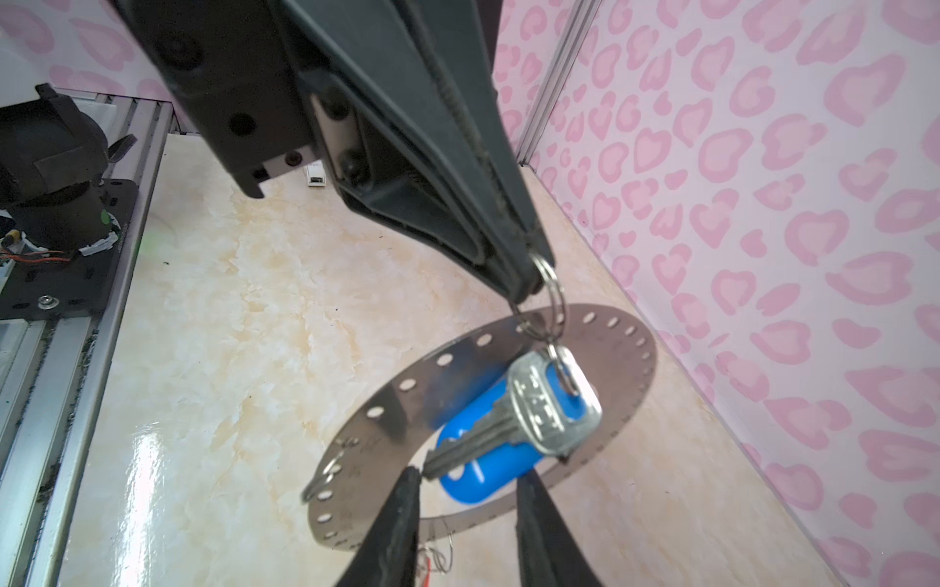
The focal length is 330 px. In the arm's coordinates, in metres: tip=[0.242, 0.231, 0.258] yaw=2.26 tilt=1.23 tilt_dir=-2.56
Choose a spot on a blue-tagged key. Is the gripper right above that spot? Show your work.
Blue-tagged key: at (550, 426)
Spot straight below the gripper: (463, 483)
Offset right in the picture ≈ 0.016 m
Offset up in the picture ≈ 0.006 m
Picture right, in the arm's axes = (cos(yaw), sin(yaw)) = (cos(2.26), sin(2.26)) = (-0.636, 0.772)
Picture up, in the arm's axes = (-sin(yaw), cos(yaw)) = (-0.772, -0.636)
Move = offset right * picture right + offset up * picture up = 0.016 * (-0.636, 0.772) + 0.006 * (-0.772, -0.636) = (-0.015, 0.009) m
Target = tip + move = (0.242, 0.231) + (-0.015, 0.009) = (0.227, 0.240) m
Length of the move = sqrt((-0.015)^2 + 0.009^2) = 0.017 m
Lined up (within 0.02 m)? 0.017 < 0.02, so yes
